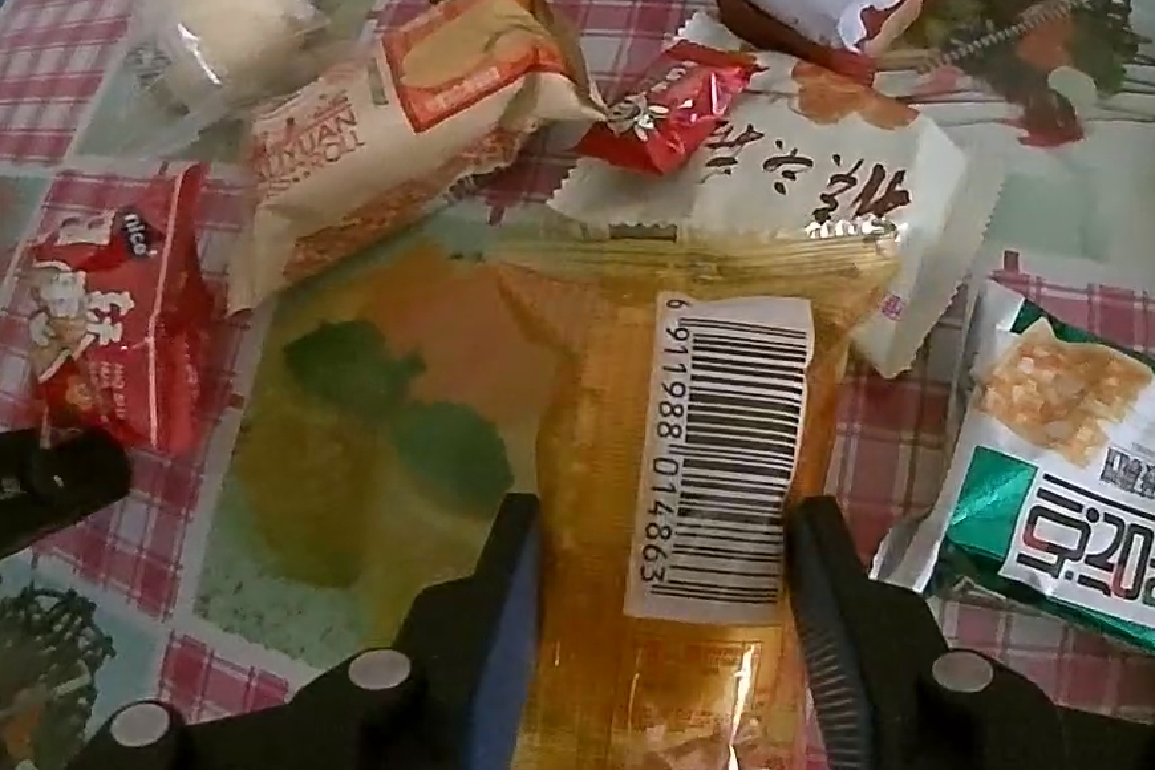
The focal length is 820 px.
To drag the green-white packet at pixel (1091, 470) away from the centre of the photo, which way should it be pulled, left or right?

Right.

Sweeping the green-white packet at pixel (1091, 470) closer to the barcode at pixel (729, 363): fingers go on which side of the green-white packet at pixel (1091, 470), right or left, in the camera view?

Right.

